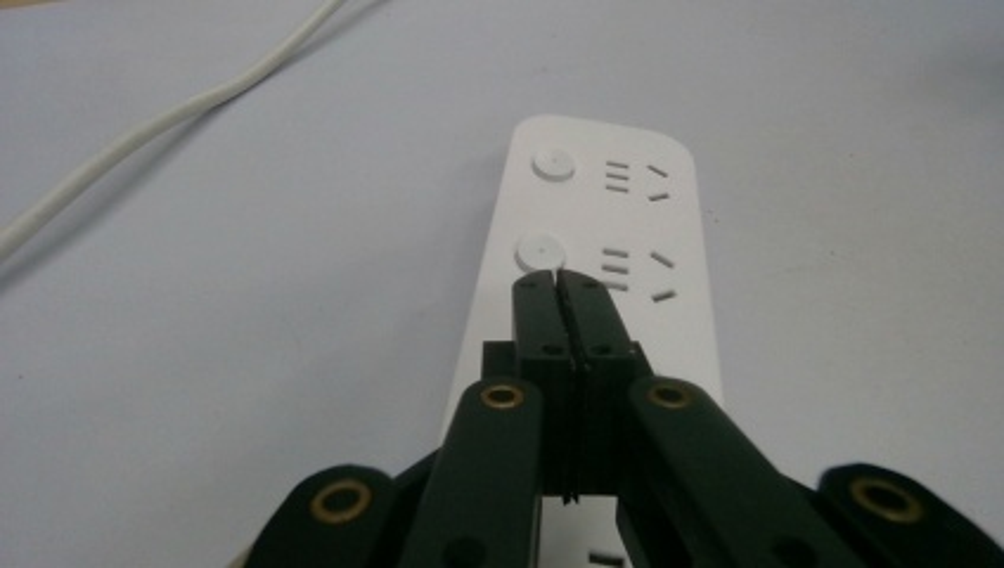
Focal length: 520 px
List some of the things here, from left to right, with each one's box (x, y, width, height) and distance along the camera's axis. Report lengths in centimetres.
white cable: [0, 0, 346, 263]; 16.5 cm
white power strip: [445, 116, 275, 452]; 16.8 cm

